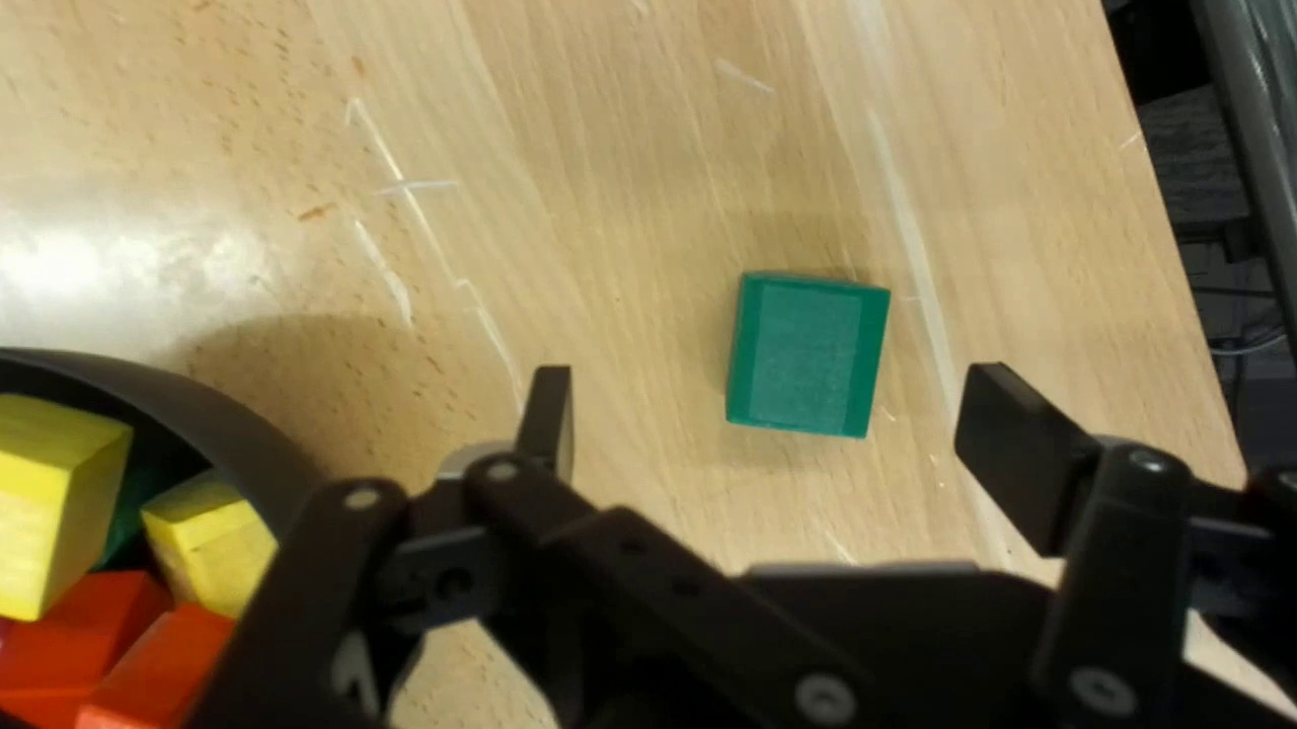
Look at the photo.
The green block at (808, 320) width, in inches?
Roughly 1.5 inches.
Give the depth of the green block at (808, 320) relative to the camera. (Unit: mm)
Somewhere near 196 millimeters.
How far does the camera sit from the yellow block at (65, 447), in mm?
Maybe 175 millimeters.
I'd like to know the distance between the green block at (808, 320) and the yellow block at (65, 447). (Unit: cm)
Around 18.3 centimeters, point to point.
